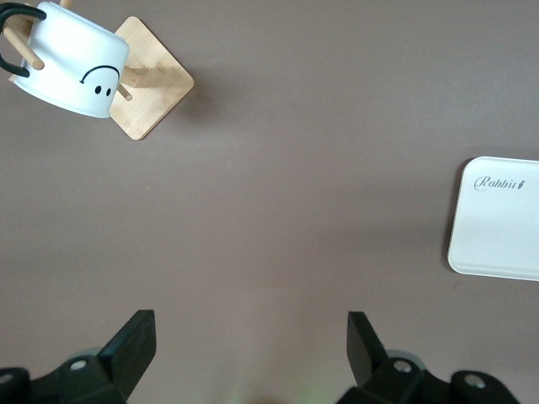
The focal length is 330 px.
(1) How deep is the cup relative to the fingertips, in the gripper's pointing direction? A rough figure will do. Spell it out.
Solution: one hundred sixty-one millimetres
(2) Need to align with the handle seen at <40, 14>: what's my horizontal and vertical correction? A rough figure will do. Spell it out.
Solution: one hundred ninety-nine millimetres left and two hundred twenty-two millimetres up
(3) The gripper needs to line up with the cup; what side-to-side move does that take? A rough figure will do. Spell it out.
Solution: one hundred seventy-one millimetres left
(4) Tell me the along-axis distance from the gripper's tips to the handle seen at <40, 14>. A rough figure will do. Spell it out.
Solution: one hundred forty-seven millimetres
